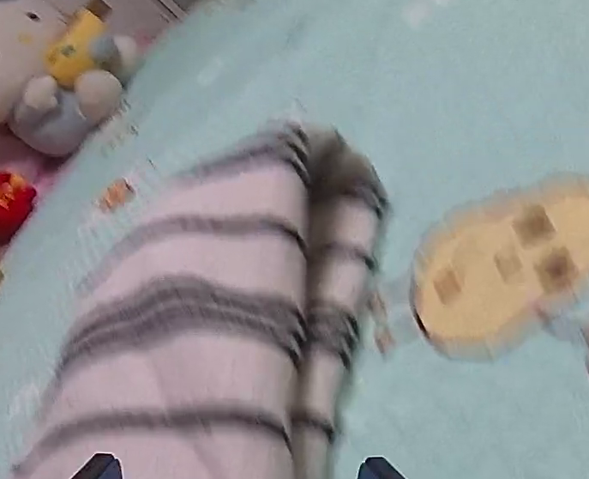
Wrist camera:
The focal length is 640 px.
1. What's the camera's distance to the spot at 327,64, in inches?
22.9 inches or so.
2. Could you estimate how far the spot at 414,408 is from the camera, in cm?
Its depth is about 22.2 centimetres.
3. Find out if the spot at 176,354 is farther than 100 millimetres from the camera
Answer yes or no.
yes
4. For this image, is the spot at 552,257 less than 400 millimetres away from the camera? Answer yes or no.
yes
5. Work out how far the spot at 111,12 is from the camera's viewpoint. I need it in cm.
It's roughly 248.3 centimetres from the lens.
